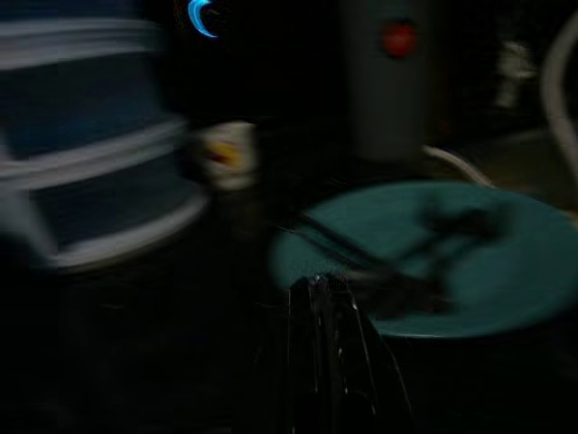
Estimate the distance from the camera to pixel x=283, y=327. Use inches.

Pixel x=283, y=327 sits about 3.3 inches away.

Give me the range from the camera to pixel x=108, y=49. Use inches.

I'd say 13.4 inches.

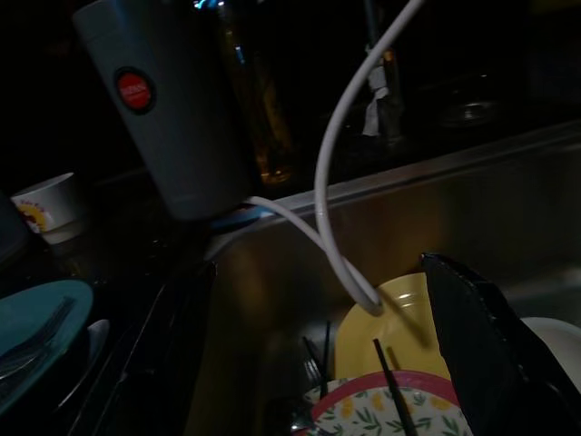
Estimate the distance from the camera to pixel x=4, y=302. Use inches.

Pixel x=4, y=302 sits about 13.7 inches away.

Give me the range from the camera to pixel x=53, y=203. Use inches.

I'd say 19.9 inches.

